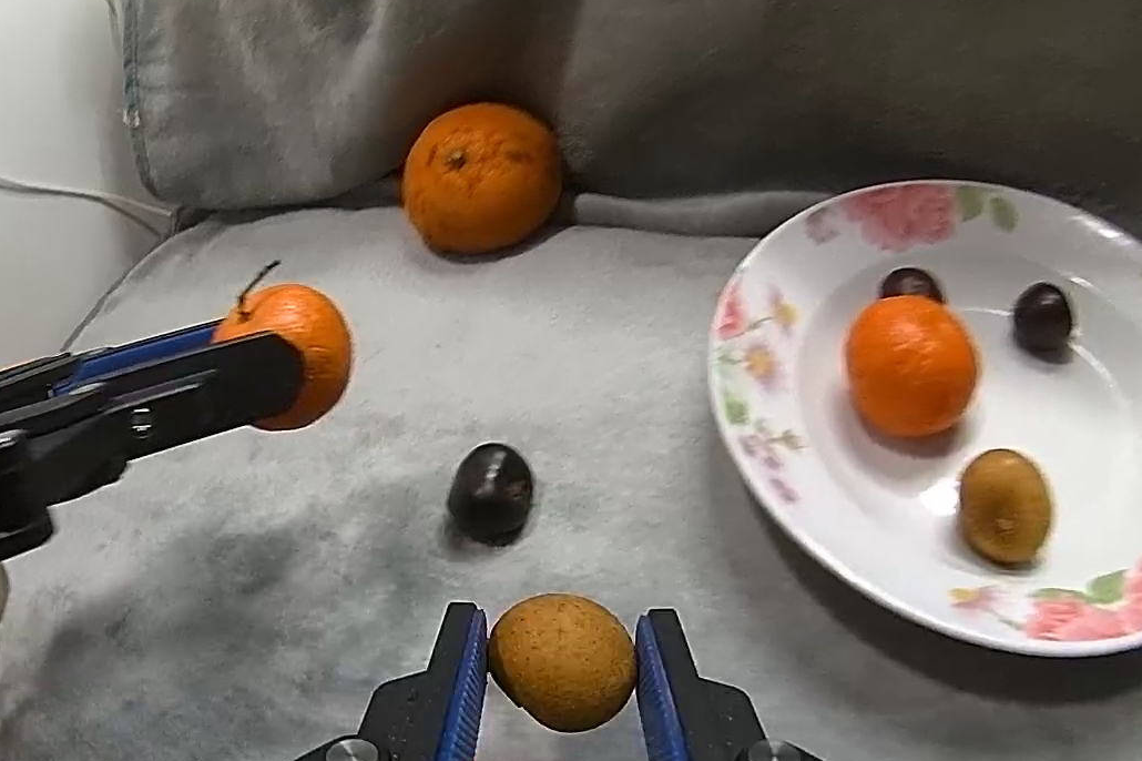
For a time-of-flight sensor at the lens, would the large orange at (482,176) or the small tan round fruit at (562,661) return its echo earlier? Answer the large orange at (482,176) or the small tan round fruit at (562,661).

the small tan round fruit

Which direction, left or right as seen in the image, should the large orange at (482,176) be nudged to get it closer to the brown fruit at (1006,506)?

right

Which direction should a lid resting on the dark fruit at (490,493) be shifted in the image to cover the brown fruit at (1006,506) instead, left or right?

right

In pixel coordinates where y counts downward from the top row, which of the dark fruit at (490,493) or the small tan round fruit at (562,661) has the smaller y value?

the dark fruit

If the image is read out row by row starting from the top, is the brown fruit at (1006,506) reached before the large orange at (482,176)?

no

